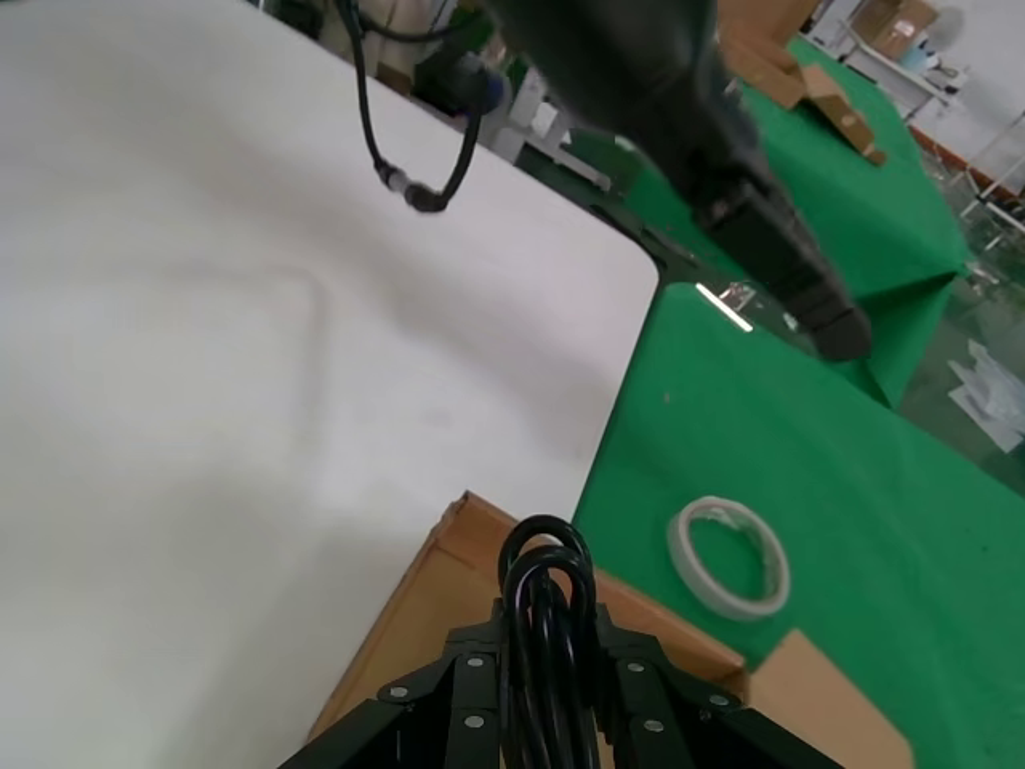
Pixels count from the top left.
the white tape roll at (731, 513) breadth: 9 centimeters
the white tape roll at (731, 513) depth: 48 centimeters
